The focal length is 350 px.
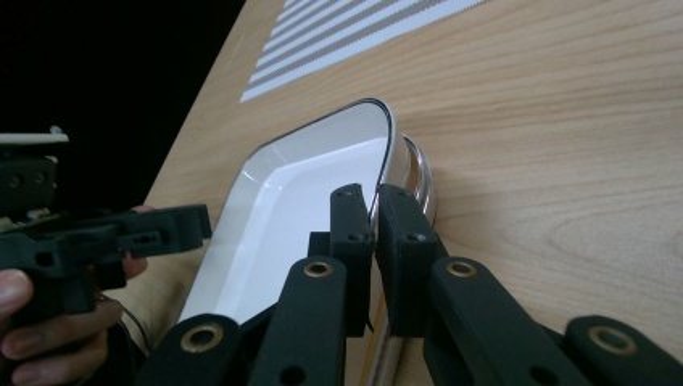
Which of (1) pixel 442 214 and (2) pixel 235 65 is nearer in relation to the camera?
(1) pixel 442 214

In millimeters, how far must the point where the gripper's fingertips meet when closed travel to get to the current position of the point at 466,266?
46

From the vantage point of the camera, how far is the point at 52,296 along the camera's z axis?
7.43 inches

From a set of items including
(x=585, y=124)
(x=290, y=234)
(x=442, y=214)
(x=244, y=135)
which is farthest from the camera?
(x=244, y=135)

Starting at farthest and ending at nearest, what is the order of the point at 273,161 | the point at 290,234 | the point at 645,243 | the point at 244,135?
the point at 244,135 → the point at 273,161 → the point at 290,234 → the point at 645,243

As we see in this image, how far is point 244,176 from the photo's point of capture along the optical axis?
0.23 m

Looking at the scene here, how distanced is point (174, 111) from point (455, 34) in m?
0.51

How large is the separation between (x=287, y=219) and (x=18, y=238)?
0.13 metres

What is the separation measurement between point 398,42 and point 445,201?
125mm

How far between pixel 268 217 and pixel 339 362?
0.18 meters

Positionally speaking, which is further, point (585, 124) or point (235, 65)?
point (235, 65)

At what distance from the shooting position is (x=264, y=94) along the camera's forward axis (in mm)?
343

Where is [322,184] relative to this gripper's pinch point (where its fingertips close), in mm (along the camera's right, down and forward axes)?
(-19, -11, 80)

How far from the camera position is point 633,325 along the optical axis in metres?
0.09

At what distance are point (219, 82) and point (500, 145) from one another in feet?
1.39

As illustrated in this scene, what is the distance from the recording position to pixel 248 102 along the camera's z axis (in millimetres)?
368

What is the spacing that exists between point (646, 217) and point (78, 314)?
0.27m

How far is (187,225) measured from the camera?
200mm

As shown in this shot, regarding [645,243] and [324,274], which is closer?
[324,274]

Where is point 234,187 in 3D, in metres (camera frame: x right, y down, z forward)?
(-0.071, -0.004, 0.234)

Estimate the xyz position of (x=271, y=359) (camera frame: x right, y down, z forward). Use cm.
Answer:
(-1.0, 2.3, 4.8)

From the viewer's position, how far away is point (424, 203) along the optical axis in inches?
4.54

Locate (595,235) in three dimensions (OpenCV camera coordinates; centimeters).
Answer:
(7.8, 1.3, 10.7)

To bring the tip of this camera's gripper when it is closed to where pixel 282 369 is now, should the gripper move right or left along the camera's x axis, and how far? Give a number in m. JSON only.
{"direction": "left", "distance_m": 0.017}

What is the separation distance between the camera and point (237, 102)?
15.44 inches

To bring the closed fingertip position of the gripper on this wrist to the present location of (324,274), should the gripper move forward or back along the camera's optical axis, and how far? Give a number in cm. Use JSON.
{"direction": "back", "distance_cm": 4.5}

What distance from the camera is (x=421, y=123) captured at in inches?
7.05
